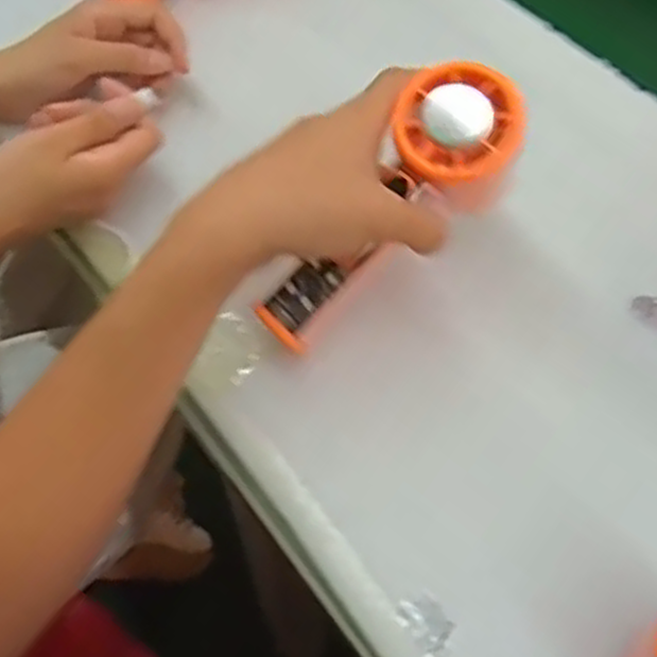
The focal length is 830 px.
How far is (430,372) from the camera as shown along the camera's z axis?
408mm

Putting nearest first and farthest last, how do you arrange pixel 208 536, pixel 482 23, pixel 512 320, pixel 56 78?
pixel 512 320 → pixel 56 78 → pixel 482 23 → pixel 208 536

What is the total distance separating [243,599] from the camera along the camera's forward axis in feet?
3.58

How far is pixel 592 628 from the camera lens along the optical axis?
14.35 inches

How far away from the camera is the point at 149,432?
357 millimetres

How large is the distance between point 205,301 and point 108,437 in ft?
0.23

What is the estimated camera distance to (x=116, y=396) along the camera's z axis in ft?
1.11

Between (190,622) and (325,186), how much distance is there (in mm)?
899

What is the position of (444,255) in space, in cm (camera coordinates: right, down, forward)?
(5.8, -3.7, 41.4)

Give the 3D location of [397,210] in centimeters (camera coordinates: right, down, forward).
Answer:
(3.0, -5.1, 35.7)

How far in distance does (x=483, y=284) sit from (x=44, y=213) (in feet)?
0.73

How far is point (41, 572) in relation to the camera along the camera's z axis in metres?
0.35

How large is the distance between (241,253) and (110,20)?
0.22 metres

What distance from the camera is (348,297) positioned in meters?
0.40

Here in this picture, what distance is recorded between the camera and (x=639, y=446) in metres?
0.40

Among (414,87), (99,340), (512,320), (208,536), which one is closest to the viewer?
(99,340)

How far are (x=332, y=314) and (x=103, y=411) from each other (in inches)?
4.70

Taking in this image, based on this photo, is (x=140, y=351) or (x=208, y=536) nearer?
(x=140, y=351)

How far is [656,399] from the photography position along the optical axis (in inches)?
15.78

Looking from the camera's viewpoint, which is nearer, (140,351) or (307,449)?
(140,351)

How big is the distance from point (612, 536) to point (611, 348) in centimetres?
8.8

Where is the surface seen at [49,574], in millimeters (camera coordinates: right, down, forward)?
(-115, 101, 348)

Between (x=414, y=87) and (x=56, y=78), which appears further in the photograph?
(x=56, y=78)
